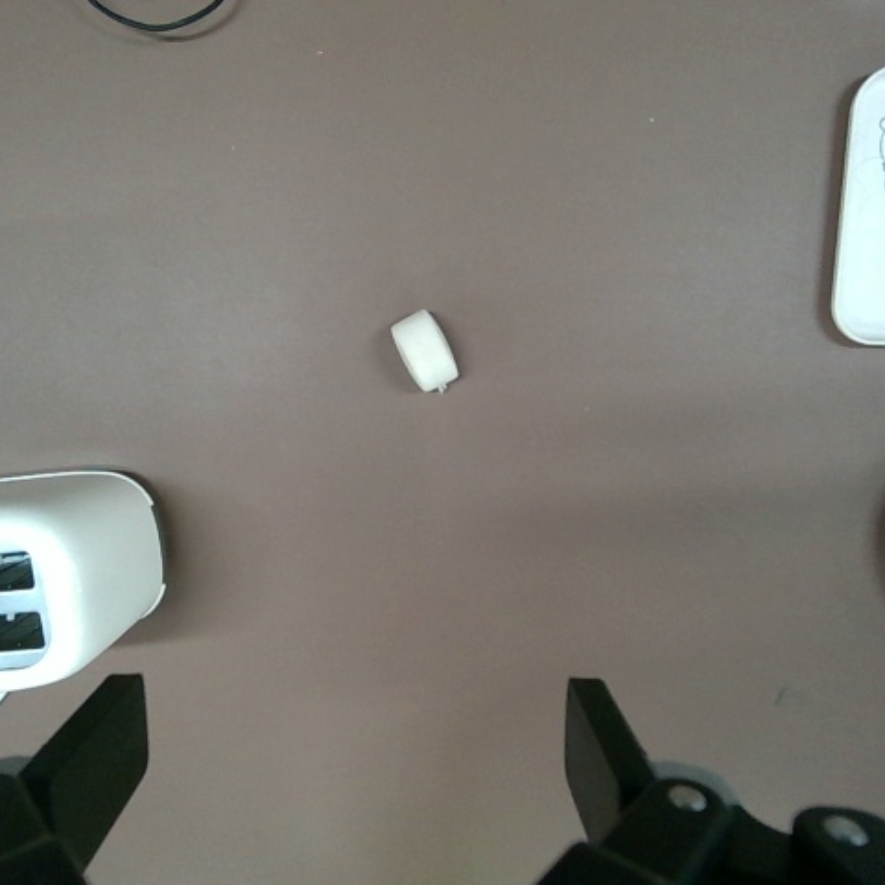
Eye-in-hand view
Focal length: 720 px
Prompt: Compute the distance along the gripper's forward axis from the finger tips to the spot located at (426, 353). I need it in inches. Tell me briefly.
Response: Roughly 16.1 in ahead of the tips.

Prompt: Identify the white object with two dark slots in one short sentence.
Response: It is a toaster.

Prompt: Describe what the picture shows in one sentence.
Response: A black gripper is above a brownish-grey surface with a small white object in the middle, a white toaster on the left, a white rounded item on the right and a dark cable at the top.

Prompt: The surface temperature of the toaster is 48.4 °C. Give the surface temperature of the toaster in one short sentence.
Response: The toaster's surface temperature is 48.4 °C.

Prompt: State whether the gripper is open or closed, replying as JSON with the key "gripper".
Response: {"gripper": "open"}

